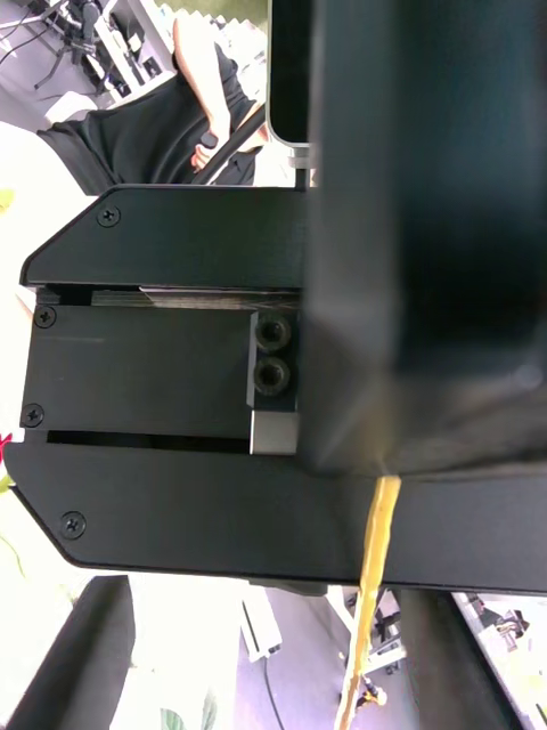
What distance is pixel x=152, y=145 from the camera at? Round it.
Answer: About 133 cm from the camera.
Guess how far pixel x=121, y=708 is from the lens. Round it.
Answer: I'd say 33 cm.
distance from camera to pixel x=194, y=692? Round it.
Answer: 41 cm or so.
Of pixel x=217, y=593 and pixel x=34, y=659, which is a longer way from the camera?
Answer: I think pixel x=217, y=593.
